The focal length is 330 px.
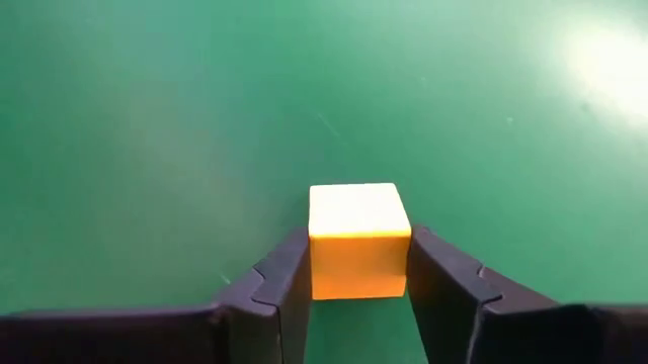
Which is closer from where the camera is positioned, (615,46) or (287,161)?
(287,161)

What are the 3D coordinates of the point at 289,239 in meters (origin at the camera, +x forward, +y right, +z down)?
(0.093, -0.012, 0.016)

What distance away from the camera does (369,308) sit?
0.114m

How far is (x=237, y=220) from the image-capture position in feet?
0.391

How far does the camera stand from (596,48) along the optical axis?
148 millimetres

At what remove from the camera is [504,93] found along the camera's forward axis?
0.456ft

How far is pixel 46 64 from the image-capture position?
13.0cm

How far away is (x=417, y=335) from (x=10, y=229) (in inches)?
5.75

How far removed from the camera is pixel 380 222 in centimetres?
9.8

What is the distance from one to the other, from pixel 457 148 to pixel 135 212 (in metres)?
0.124

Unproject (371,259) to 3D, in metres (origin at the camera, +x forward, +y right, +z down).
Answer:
(0.099, 0.012, 0.023)

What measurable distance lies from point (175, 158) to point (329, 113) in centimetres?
6.1

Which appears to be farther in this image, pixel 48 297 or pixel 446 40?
pixel 446 40

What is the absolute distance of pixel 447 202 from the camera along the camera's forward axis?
0.125 m

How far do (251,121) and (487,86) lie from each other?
99 millimetres

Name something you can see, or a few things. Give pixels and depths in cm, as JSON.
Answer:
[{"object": "yellow block", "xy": [358, 241], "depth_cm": 9.5}]

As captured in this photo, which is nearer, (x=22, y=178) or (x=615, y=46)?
(x=22, y=178)

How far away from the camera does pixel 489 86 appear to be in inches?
5.49
